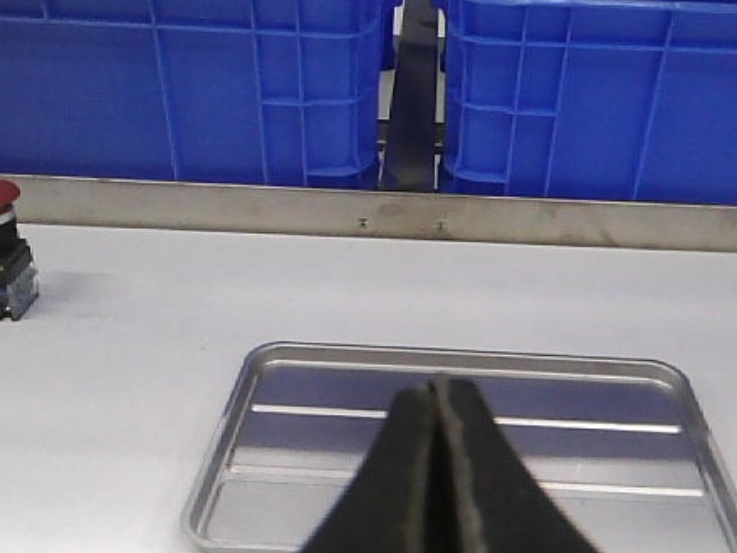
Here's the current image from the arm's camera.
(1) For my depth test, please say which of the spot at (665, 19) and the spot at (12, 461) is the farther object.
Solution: The spot at (665, 19)
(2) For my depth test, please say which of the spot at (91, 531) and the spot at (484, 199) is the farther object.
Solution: The spot at (484, 199)
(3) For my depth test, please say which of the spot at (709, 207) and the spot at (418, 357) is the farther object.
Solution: The spot at (709, 207)
